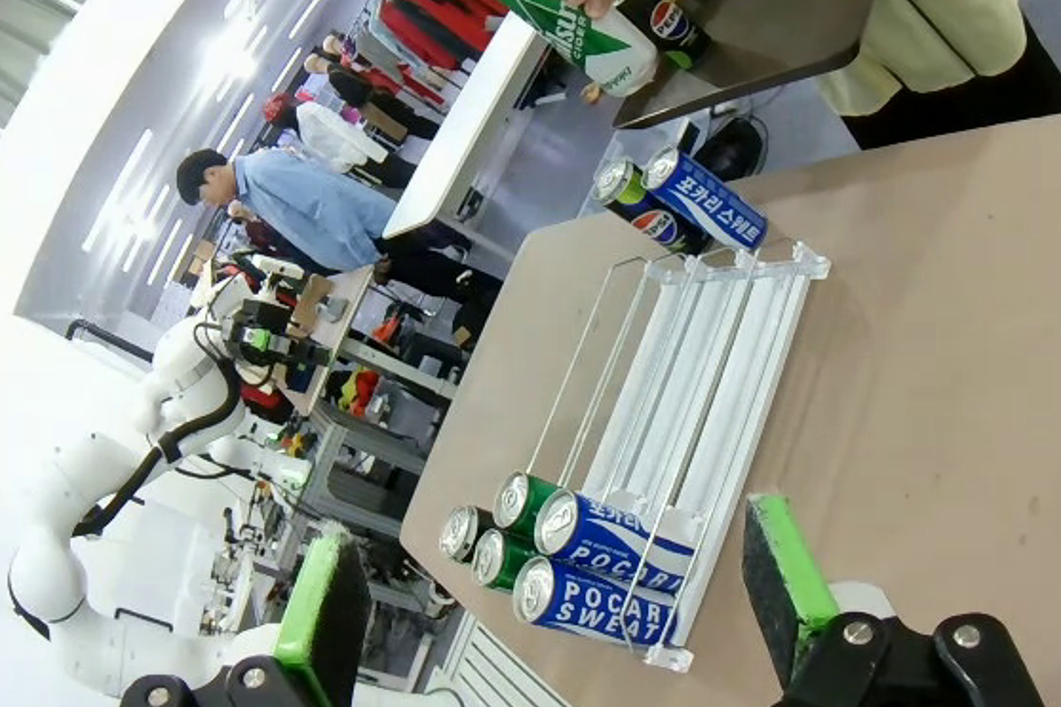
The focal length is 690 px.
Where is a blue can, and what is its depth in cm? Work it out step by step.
Position in the image: (679, 181)
Endpoints: (651, 161), (762, 240)
Size in pixels = √((762 - 651)² + (240 - 161)²) = 136 px
Actual size ≈ 13.7 cm
Distance from the camera = focal length × actual size / size in pixels = 690 × 13.7 / 136 = 69.5 cm
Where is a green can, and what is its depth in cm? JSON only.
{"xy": [501, 554], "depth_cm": 55.6}
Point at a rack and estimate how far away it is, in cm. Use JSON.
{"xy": [687, 381], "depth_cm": 68.0}
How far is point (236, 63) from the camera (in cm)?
374.9
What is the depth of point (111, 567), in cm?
216.1
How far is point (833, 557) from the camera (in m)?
0.469
